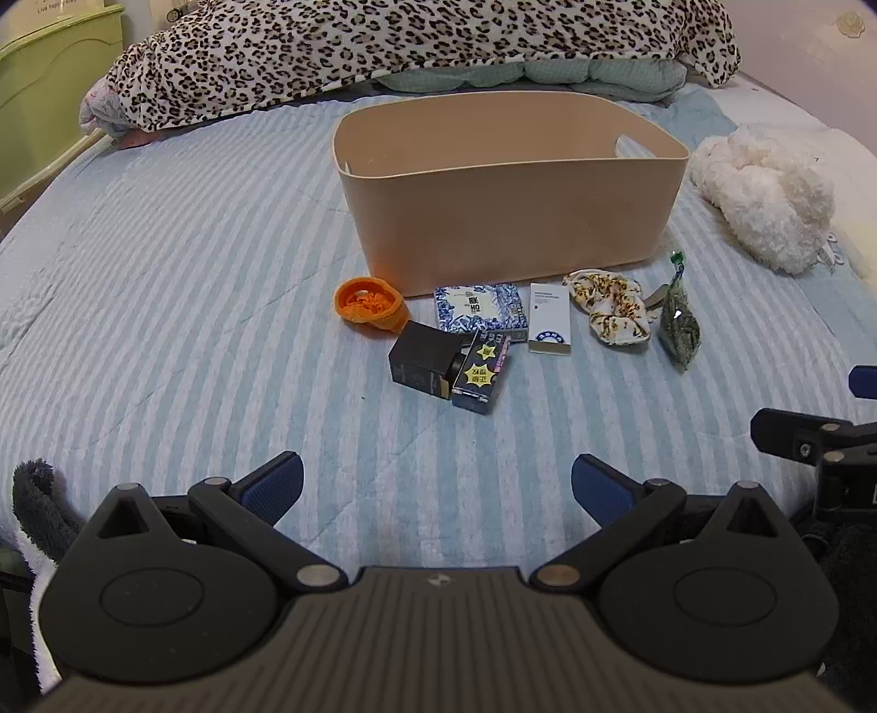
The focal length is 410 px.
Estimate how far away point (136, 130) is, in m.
0.663
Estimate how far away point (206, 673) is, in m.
0.034
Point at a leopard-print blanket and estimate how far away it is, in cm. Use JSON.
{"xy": [235, 55], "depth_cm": 57.5}
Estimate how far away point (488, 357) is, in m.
0.259
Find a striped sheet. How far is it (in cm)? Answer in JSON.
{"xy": [187, 350], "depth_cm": 29.7}
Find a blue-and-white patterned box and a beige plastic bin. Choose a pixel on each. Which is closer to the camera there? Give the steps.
Blue-and-white patterned box: at (491, 307), depth ~ 28.5 cm
Beige plastic bin: at (479, 186), depth ~ 24.5 cm
Depths: 24.5 < 28.5
Answer: beige plastic bin
